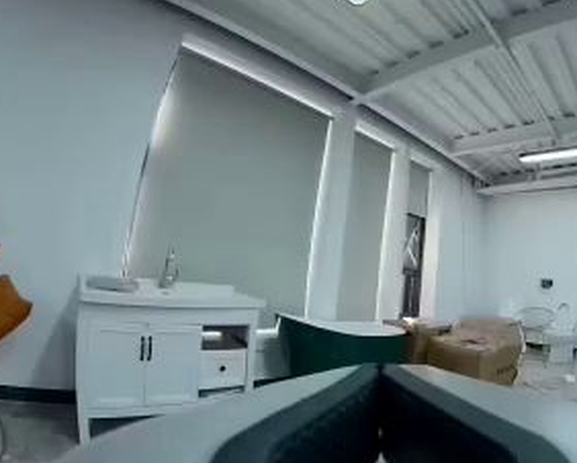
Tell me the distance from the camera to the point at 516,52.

1.70 m

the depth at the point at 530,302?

3.41 m

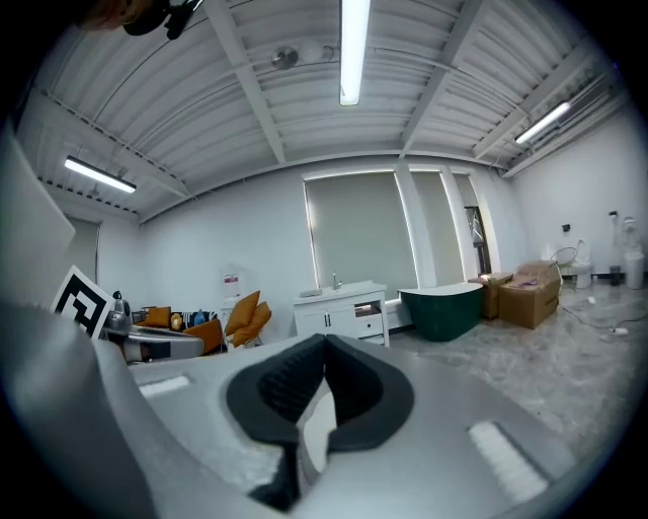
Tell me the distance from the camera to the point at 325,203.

2.14 m

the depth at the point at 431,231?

2.08 m

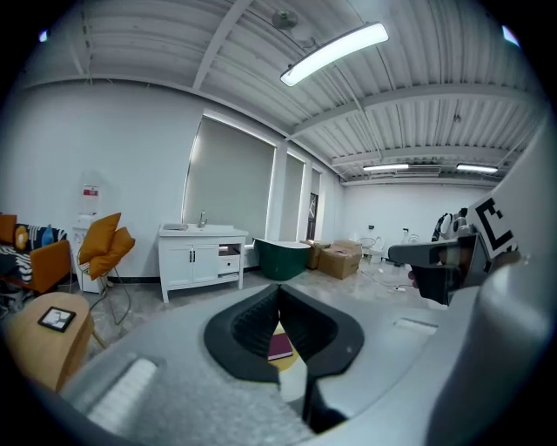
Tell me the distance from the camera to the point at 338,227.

4.26 m

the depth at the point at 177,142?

1.29 m

